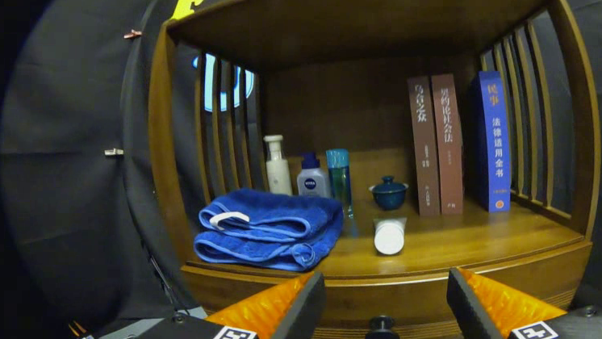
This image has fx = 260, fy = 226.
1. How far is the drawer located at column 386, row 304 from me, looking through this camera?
Somewhere near 23.6 centimetres.
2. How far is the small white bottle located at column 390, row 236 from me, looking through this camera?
Somewhere near 29.4 centimetres.
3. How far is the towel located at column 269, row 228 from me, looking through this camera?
Somewhere near 33.1 centimetres.
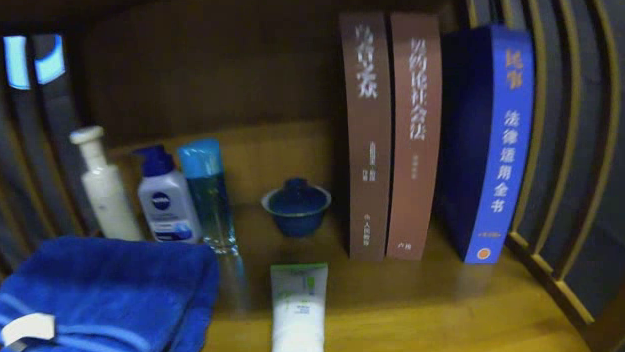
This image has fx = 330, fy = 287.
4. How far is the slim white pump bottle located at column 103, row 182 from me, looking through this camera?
Somewhere near 30.3 centimetres.
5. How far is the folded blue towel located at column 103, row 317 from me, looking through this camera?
Somewhere near 16.9 centimetres.
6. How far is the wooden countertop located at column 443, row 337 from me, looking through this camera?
Somewhere near 21.3 centimetres.
